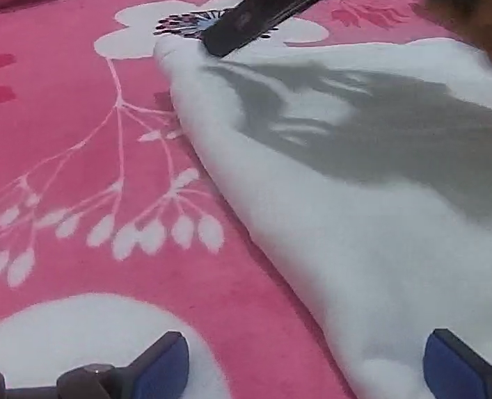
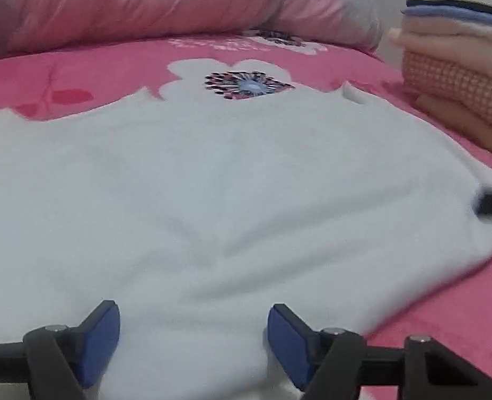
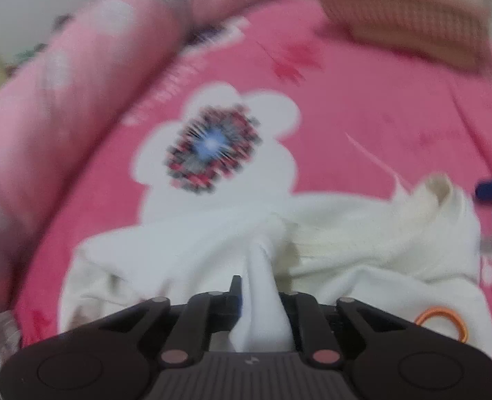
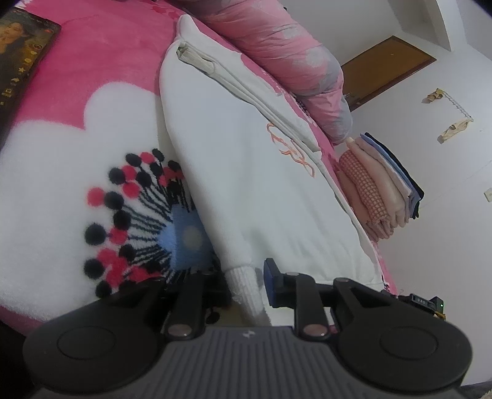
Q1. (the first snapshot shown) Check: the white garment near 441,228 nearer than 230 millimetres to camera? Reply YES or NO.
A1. YES

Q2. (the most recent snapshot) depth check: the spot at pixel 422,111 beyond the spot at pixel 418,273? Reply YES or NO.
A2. YES

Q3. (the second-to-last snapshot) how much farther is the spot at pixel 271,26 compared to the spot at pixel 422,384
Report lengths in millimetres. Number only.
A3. 475

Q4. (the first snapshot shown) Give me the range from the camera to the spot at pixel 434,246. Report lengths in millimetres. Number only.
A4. 173

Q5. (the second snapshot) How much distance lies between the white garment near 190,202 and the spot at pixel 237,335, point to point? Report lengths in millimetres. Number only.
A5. 98

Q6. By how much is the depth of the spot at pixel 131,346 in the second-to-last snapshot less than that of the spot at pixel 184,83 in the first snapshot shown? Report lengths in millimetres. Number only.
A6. 231

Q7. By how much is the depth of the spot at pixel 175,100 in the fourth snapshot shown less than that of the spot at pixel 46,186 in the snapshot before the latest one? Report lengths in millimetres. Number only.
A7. 175

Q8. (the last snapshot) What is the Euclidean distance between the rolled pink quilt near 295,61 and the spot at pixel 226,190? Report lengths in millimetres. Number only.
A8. 752

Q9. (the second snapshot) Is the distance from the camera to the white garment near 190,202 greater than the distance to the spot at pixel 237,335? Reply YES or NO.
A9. YES

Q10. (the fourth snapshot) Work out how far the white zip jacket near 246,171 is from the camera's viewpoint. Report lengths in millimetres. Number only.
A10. 206

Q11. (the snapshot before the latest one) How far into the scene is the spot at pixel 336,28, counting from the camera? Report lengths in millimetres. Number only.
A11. 421

